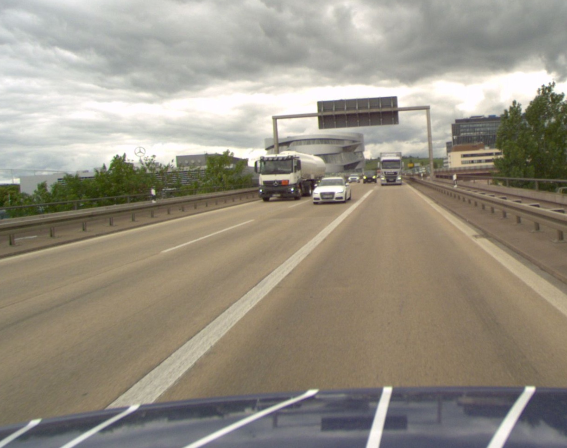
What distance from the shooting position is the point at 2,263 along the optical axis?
12133 mm

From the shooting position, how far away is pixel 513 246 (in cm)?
751

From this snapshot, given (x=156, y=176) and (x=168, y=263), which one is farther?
(x=156, y=176)

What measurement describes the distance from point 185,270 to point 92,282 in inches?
59.3

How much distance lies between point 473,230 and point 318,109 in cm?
3349

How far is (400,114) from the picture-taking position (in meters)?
39.5

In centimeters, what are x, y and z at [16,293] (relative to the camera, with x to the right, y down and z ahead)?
(-420, 109, 852)

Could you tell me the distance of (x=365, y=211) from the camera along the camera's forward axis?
1773 centimetres

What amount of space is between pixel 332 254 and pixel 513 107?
32.9 m

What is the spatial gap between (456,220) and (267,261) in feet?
22.0

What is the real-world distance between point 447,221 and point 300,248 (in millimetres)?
5120

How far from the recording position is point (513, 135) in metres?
34.0

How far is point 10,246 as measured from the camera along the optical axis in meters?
13.5

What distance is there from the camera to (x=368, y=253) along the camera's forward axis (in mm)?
8834

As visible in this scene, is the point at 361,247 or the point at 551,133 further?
the point at 551,133

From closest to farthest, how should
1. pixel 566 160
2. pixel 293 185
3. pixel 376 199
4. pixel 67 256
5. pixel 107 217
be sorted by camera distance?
pixel 67 256 → pixel 107 217 → pixel 376 199 → pixel 293 185 → pixel 566 160

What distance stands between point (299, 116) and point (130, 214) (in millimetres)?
26699

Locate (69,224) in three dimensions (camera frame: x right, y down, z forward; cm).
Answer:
(-617, -10, 1500)

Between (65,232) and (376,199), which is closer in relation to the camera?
(65,232)

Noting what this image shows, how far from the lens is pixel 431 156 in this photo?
3838cm

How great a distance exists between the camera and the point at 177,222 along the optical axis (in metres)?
18.8

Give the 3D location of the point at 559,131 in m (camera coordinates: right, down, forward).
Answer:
(23.14, -7.57, 30.52)

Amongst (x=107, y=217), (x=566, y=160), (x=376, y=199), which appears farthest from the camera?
(x=566, y=160)
